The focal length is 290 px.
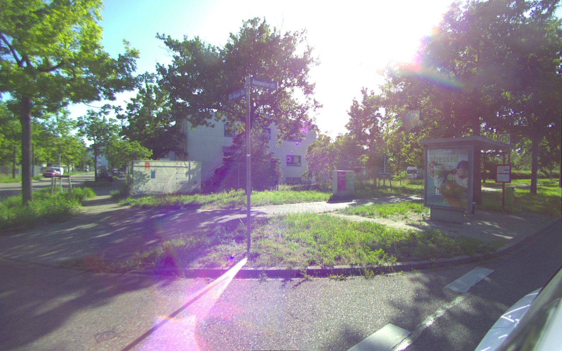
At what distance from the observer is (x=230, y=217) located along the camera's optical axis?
818 centimetres

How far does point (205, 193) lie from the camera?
14.0m

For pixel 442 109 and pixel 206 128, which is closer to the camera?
pixel 442 109

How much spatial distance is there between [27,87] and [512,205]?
1671cm

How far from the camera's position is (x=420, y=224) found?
26.3 ft

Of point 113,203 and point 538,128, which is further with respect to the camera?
point 538,128

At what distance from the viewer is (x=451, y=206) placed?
8.70 meters

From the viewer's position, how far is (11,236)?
6420 millimetres

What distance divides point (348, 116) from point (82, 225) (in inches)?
1082

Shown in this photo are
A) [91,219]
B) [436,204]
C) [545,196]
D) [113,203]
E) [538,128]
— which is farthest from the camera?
[538,128]

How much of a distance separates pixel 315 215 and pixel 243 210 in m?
2.39

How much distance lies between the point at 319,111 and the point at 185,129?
17.5m

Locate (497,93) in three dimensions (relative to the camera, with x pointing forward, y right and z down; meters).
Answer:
(12.41, 9.41, -3.25)

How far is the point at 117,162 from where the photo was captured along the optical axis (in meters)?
14.4

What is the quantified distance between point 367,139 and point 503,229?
75.0 ft

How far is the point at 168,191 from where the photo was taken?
14501mm

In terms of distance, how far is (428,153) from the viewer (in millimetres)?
9217

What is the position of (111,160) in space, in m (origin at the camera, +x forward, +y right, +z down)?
(13.69, -7.79, -0.52)

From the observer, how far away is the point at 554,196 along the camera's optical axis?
56.1ft

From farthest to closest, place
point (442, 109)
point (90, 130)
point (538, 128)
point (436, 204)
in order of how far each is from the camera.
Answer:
1. point (90, 130)
2. point (538, 128)
3. point (442, 109)
4. point (436, 204)

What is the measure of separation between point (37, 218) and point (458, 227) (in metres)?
11.1

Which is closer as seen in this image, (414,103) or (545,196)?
(414,103)

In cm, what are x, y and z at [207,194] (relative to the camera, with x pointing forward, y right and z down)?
(1317, -316, 97)
